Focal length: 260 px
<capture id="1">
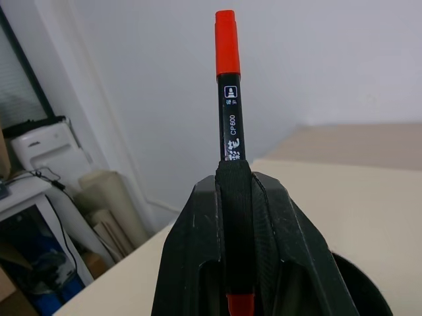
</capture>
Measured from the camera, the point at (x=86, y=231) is one hundred four centimetres away.
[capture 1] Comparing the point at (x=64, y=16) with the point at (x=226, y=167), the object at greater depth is the point at (x=64, y=16).
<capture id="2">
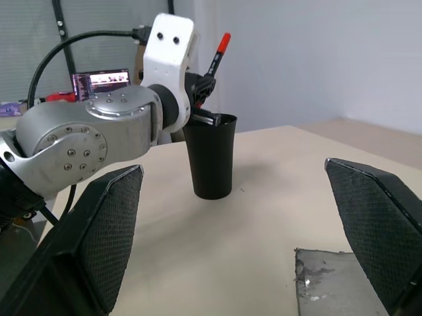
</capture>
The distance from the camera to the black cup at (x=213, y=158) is thirty-five centimetres.
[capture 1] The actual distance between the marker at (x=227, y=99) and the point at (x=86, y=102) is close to one hundred seventeen centimetres.
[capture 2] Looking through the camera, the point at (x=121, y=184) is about eight centimetres away.
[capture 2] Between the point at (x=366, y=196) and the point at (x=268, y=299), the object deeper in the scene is the point at (x=268, y=299).
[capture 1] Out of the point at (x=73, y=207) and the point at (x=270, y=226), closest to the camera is the point at (x=270, y=226).
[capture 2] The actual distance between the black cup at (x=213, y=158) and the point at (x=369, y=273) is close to twenty-eight centimetres.
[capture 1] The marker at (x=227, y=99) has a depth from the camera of eleven centimetres.
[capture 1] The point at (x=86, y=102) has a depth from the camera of one hundred thirteen centimetres.
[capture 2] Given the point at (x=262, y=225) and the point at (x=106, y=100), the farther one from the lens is the point at (x=262, y=225).
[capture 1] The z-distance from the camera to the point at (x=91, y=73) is one hundred thirteen centimetres.
